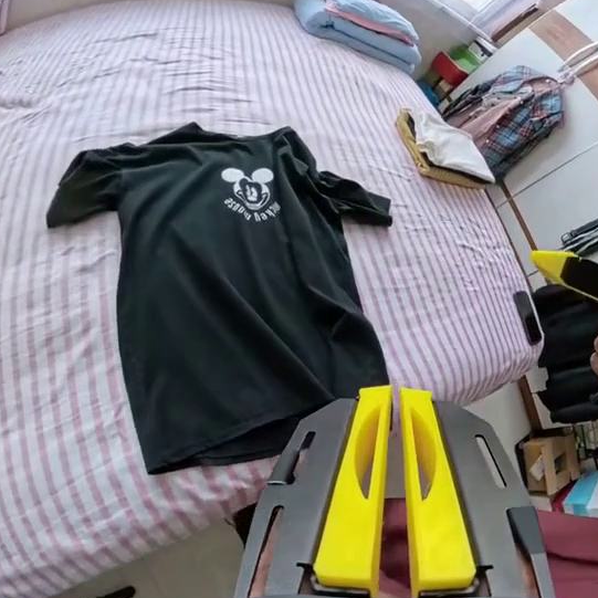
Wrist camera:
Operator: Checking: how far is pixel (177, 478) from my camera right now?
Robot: It's about 462 mm away.
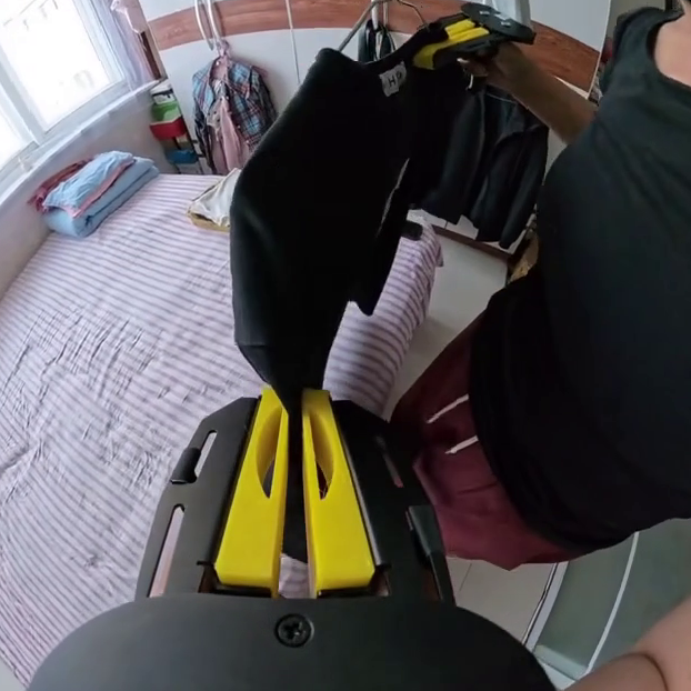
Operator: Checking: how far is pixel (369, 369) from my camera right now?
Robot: It's about 1051 mm away.
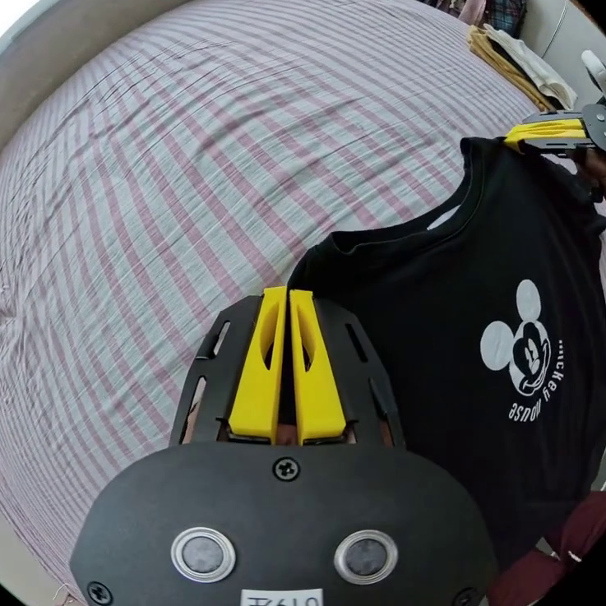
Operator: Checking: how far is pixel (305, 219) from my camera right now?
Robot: It's about 231 mm away.
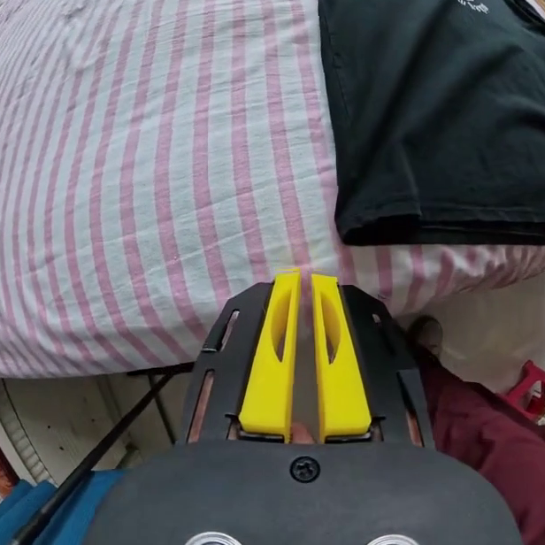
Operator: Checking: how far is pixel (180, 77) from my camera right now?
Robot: It's about 233 mm away.
